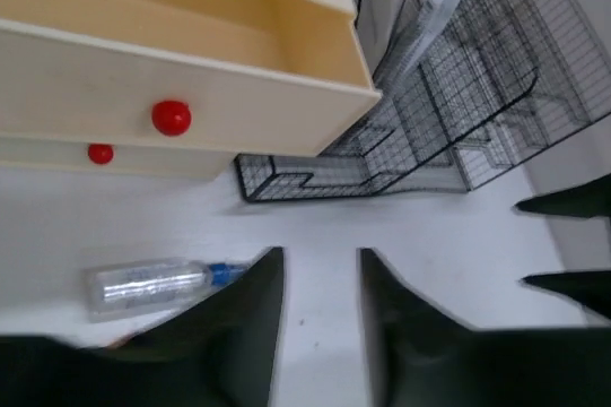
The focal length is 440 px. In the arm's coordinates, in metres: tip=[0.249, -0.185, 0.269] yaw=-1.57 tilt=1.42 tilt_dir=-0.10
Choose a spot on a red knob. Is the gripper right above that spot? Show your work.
Red knob: pixel (171, 115)
Where the gripper would land: (134, 365)
Offset right in the picture ≈ -0.046 m, after correcting for the viewing angle (in raw pixels, the point is right of the landing spot)
Offset up in the picture ≈ 0.085 m
Picture right, in the arm's axes = (cos(yaw), sin(yaw)) = (cos(-1.57), sin(-1.57)) = (0.001, -1.000)
Picture up, in the arm's axes = (-sin(yaw), cos(yaw)) = (1.000, 0.001)
Move = offset right × picture right + offset up × picture up = -0.046 × (0.001, -1.000) + 0.085 × (1.000, 0.001) = (0.085, 0.046) m
New position = tip + move = (0.249, -0.185) + (0.085, 0.046) = (0.334, -0.139) m
Length of the move = √(0.085² + 0.046²) = 0.097 m
Lined up (within 0.02 m)? 0.097 ≥ 0.02, so no
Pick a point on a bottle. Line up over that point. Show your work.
Bottle: pixel (123, 291)
Where the gripper would land: (134, 365)
Offset right in the picture ≈ -0.020 m
Offset up in the picture ≈ 0.056 m
Picture right, in the arm's axes = (cos(yaw), sin(yaw)) = (cos(-1.57), sin(-1.57)) = (0.001, -1.000)
Picture up, in the arm's axes = (-sin(yaw), cos(yaw)) = (1.000, 0.001)
Move = offset right × picture right + offset up × picture up = -0.020 × (0.001, -1.000) + 0.056 × (1.000, 0.001) = (0.056, 0.020) m
New position = tip + move = (0.249, -0.185) + (0.056, 0.020) = (0.305, -0.165) m
Length of the move = √(0.056² + 0.020²) = 0.059 m
Lined up before the move (within 0.02 m)? 0.059 ≥ 0.02, so no
